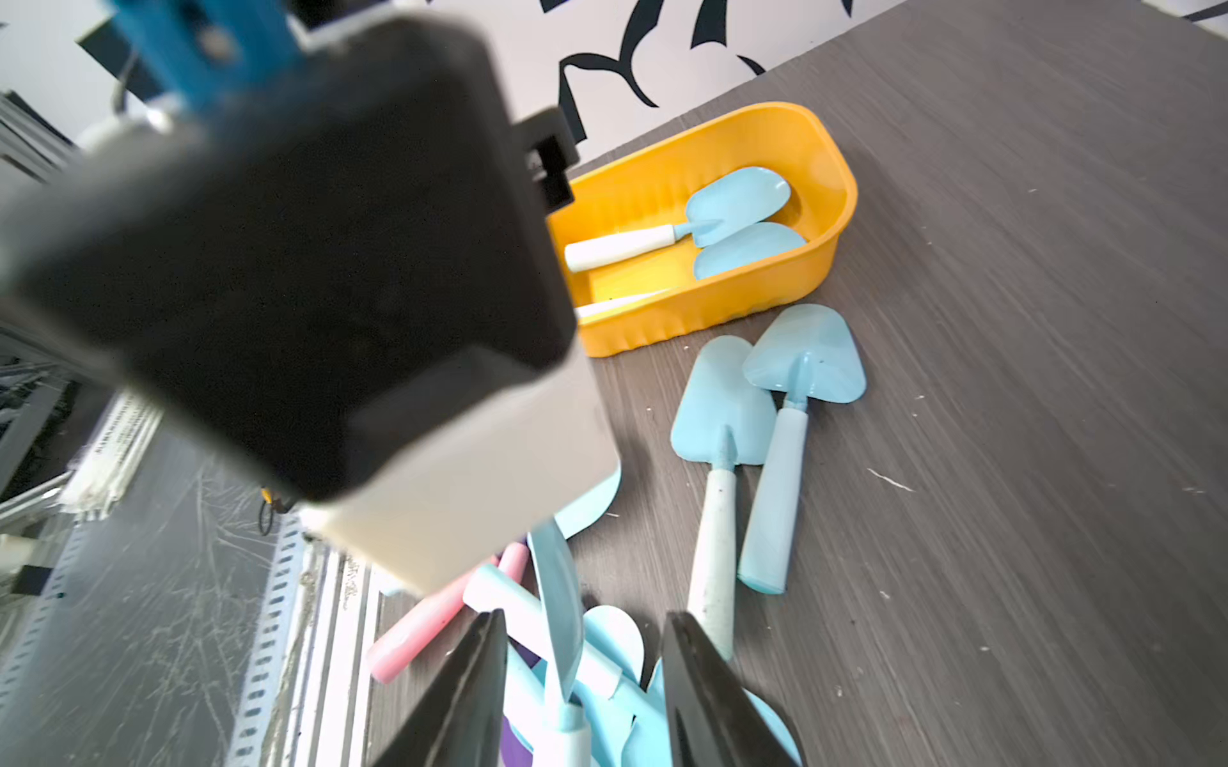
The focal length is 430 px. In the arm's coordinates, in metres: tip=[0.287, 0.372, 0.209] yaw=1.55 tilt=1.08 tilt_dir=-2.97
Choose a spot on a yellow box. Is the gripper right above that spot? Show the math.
Yellow box: pixel (637, 193)
Going straight down, the gripper lands at: (706, 669)
Gap right in the picture ~ -0.010 m
Gap up in the picture ~ 0.350 m
Picture right, in the arm's axes = (cos(yaw), sin(yaw)) = (cos(1.55), sin(1.55)) = (0.021, 1.000)
Picture up, in the arm's axes = (-sin(yaw), cos(yaw)) = (-1.000, 0.021)
Move = gap right * picture right + gap up * picture up = -0.010 * (0.021, 1.000) + 0.350 * (-1.000, 0.021) = (-0.350, -0.003) m
New position = tip + move = (0.287, 0.372) + (-0.350, -0.003) = (-0.063, 0.369) m
Length of the move = sqrt((-0.350)**2 + (-0.003)**2) = 0.350 m
Lined up (within 0.02 m)? 0.350 >= 0.02, so no
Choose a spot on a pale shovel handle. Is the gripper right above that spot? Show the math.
Pale shovel handle: pixel (611, 248)
Going straight down, the gripper lands at: (706, 669)
Gap right in the picture ~ -0.040 m
Gap up in the picture ~ 0.305 m
Picture right, in the arm's axes = (cos(yaw), sin(yaw)) = (cos(1.55), sin(1.55)) = (0.021, 1.000)
Picture up, in the arm's axes = (-sin(yaw), cos(yaw)) = (-1.000, 0.021)
Move = gap right * picture right + gap up * picture up = -0.040 * (0.021, 1.000) + 0.305 * (-1.000, 0.021) = (-0.306, -0.034) m
New position = tip + move = (0.287, 0.372) + (-0.306, -0.034) = (-0.019, 0.338) m
Length of the move = sqrt((-0.306)**2 + (-0.034)**2) = 0.308 m
Lined up (within 0.02 m)? 0.308 >= 0.02, so no
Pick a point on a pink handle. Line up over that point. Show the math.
Pink handle: pixel (432, 613)
Going straight down, the gripper lands at: (706, 669)
Gap right in the picture ~ -0.179 m
Gap up in the picture ~ 0.030 m
Picture right, in the arm's axes = (cos(yaw), sin(yaw)) = (cos(1.55), sin(1.55)) = (0.021, 1.000)
Picture up, in the arm's axes = (-sin(yaw), cos(yaw)) = (-1.000, 0.021)
Move = gap right * picture right + gap up * picture up = -0.179 * (0.021, 1.000) + 0.030 * (-1.000, 0.021) = (-0.034, -0.178) m
New position = tip + move = (0.287, 0.372) + (-0.034, -0.178) = (0.253, 0.194) m
Length of the move = sqrt((-0.034)**2 + (-0.178)**2) = 0.181 m
Lined up before moving (within 0.02 m)? 0.181 >= 0.02, so no
